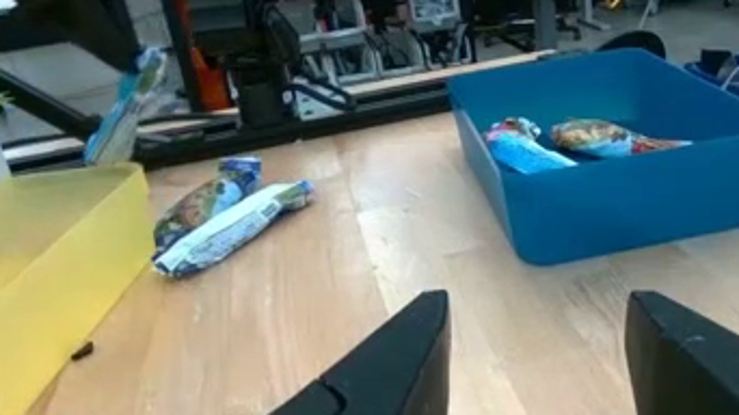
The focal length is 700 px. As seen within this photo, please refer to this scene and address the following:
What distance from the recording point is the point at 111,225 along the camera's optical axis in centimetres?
49.6

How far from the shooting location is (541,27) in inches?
94.26

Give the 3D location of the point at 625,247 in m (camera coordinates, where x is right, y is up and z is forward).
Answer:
(0.165, -0.026, 0.436)

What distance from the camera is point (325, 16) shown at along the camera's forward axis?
2157 mm

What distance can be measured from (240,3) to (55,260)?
334 mm

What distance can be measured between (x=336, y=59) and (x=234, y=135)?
148.5 cm

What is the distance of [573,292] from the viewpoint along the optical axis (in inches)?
16.14

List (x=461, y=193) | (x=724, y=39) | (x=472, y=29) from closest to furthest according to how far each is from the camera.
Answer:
(x=461, y=193)
(x=472, y=29)
(x=724, y=39)

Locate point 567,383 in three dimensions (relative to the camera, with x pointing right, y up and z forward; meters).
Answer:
(0.098, -0.087, 0.340)

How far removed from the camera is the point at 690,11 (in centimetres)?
345.0

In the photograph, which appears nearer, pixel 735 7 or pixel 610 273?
pixel 610 273

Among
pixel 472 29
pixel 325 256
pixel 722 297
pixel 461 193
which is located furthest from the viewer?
pixel 472 29

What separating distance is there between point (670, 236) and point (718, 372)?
1.290 ft

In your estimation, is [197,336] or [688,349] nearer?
[688,349]

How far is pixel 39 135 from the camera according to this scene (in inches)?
32.77

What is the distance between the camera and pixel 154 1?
2460 millimetres

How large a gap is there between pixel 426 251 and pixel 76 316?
0.223 metres

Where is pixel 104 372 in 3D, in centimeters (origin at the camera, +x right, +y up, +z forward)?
(-15.1, -9.6, 43.2)

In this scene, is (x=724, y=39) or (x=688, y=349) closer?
(x=688, y=349)

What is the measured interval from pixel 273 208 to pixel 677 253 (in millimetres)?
308

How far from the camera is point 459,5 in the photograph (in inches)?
84.93

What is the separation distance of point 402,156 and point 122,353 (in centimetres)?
31.6

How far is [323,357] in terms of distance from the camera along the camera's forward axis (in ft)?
1.324
